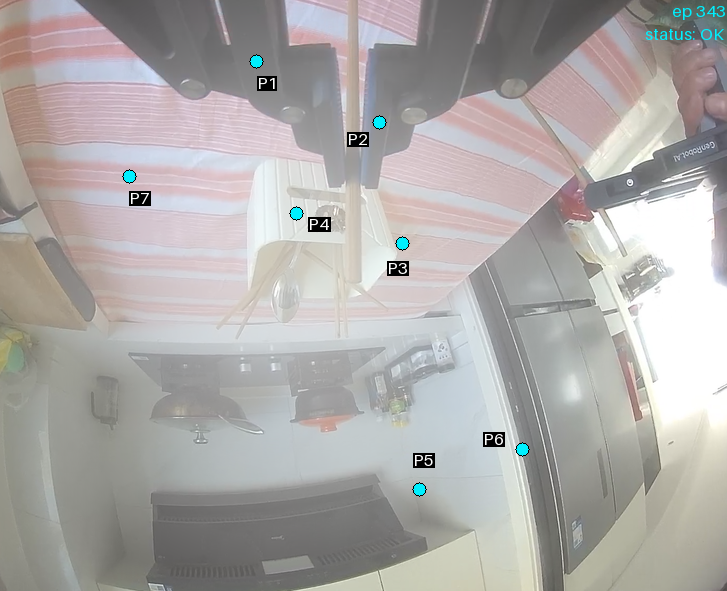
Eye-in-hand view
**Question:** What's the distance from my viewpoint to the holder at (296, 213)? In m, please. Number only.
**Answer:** 0.322

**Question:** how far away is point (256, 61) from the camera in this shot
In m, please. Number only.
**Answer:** 0.057

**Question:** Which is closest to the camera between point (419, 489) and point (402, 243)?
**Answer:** point (402, 243)

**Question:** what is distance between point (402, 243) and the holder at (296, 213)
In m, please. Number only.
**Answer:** 0.288

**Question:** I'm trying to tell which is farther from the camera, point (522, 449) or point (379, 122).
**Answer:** point (522, 449)

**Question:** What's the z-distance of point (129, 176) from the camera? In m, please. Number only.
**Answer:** 0.305

